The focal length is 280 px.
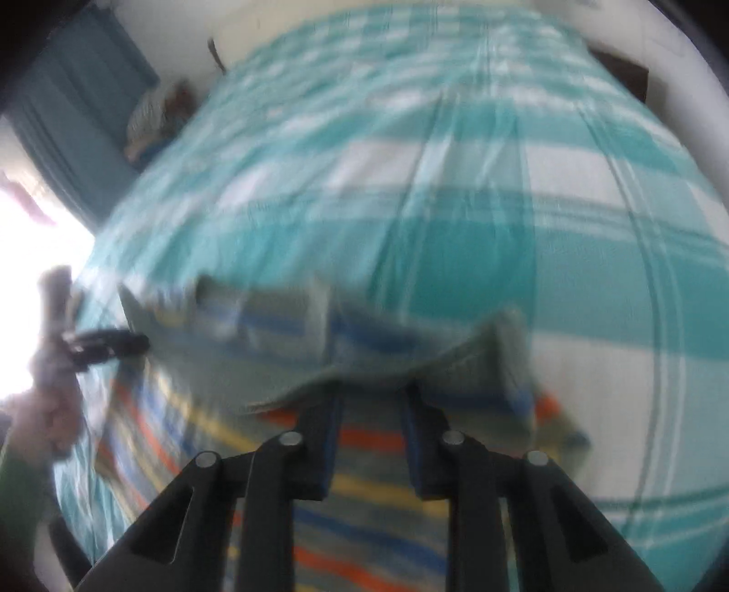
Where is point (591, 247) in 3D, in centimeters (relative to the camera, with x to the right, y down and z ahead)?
(13.2, -3.8, 12.3)

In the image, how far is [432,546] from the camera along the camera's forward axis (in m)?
0.090

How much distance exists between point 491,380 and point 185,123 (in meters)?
2.310

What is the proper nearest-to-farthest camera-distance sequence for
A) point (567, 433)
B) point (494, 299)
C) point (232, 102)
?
point (567, 433) → point (494, 299) → point (232, 102)

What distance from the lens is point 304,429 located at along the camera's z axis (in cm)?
8.5

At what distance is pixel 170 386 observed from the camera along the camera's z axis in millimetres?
187

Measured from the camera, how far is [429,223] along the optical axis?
0.167 m

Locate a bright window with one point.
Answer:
(37, 255)

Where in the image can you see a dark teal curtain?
(78, 114)

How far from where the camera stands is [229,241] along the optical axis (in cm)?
23.8

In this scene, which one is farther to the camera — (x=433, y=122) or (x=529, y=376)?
(x=433, y=122)

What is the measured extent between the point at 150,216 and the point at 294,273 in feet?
1.718

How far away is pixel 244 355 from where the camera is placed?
16.9 cm

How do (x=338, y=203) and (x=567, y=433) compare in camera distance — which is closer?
(x=567, y=433)

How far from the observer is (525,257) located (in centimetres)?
13.6

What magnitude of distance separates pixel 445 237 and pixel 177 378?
0.748 feet

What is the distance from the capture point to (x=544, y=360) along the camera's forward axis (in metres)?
0.111

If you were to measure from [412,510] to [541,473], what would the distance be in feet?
0.226

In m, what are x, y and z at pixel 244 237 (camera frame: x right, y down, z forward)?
(-0.110, -0.067, 0.229)
